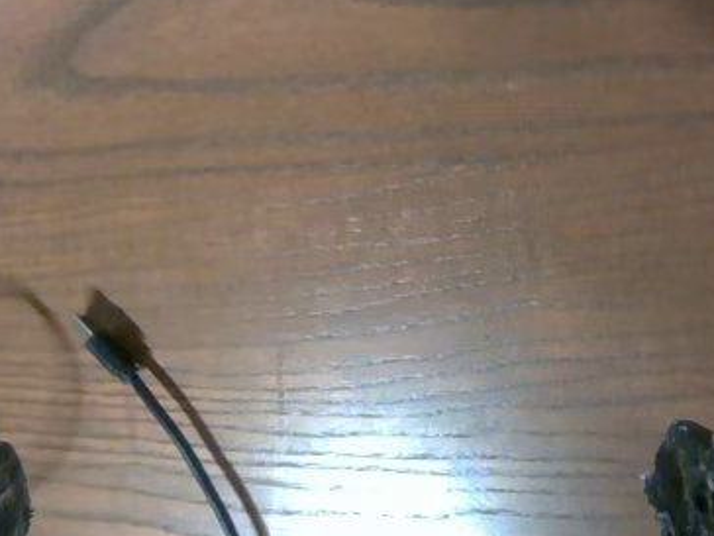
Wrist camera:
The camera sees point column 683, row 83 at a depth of 19 centimetres.
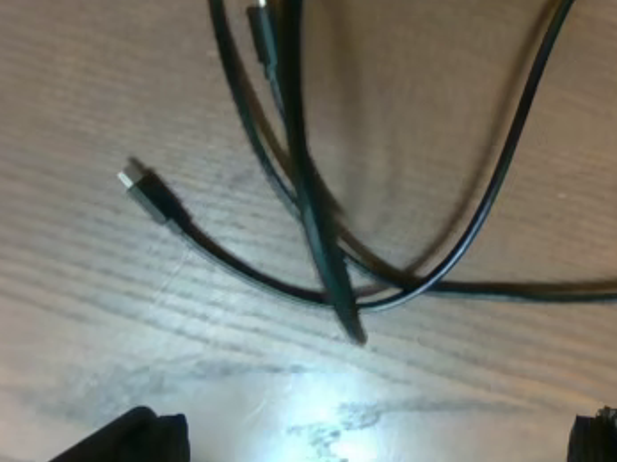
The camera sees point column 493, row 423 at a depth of 26 centimetres.
